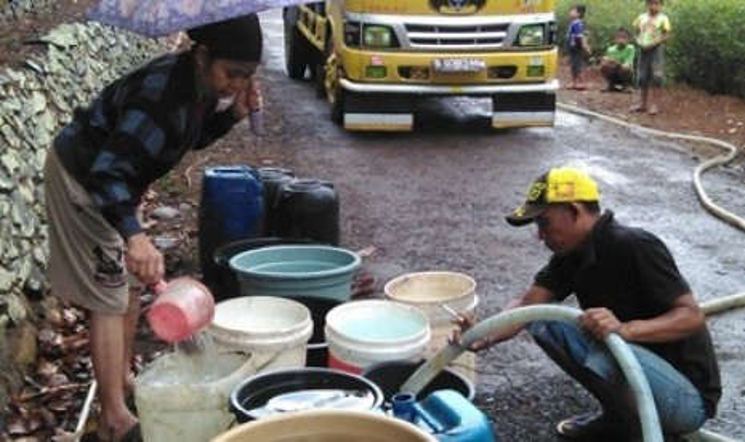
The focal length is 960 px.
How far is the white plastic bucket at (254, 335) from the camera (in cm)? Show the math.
Edges: (209, 330), (313, 330)
Actual span ≈ 39.1 cm
Apparent span = 313 − 209 = 104 px
Depth = focal length × actual span ÷ apparent span = 960 × 39.1 ÷ 104 = 360.9 cm
